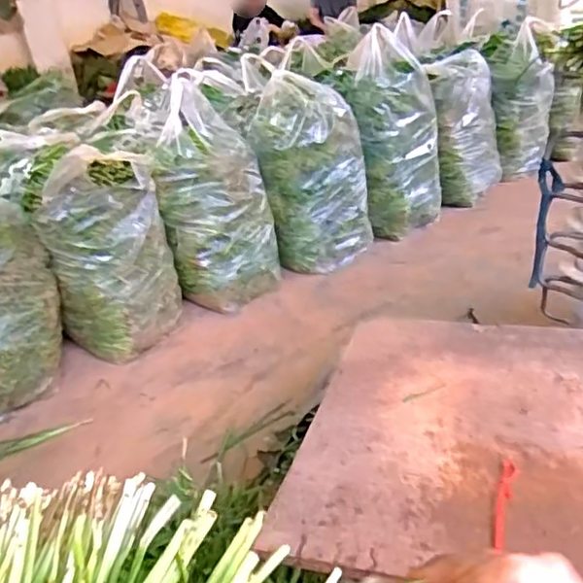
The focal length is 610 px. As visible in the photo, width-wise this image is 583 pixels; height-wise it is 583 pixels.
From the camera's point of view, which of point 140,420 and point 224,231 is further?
point 224,231

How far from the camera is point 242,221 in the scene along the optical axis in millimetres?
1656

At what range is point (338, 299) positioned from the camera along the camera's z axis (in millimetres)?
1703

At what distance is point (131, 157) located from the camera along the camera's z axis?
1417 mm

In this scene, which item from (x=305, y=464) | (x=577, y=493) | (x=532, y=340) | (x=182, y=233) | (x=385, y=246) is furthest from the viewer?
(x=385, y=246)

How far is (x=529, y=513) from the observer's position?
522 mm

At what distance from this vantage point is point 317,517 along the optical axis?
0.557 m

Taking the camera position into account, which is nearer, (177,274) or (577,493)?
(577,493)

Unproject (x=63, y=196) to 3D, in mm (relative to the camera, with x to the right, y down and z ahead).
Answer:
(-506, -210, 1345)

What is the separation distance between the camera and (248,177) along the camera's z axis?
1.652 metres

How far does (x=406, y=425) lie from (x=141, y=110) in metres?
1.607

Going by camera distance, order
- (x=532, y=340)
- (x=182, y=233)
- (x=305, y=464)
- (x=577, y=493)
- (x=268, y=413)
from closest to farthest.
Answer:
(x=577, y=493), (x=305, y=464), (x=532, y=340), (x=268, y=413), (x=182, y=233)

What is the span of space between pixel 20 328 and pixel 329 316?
2.484ft

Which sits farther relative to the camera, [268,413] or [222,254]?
[222,254]

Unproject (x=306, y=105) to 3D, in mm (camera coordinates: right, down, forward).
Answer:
(41, -513, 1668)

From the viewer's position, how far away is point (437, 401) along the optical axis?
0.685 metres

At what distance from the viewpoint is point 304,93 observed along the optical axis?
5.525ft

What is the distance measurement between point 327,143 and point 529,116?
36.07 inches

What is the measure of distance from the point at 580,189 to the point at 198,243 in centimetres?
97.8

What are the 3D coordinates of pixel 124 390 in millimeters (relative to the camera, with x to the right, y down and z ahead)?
(-390, 231, 1417)

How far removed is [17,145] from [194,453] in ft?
3.193

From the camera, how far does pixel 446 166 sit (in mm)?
2089

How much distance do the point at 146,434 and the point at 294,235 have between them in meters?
0.750
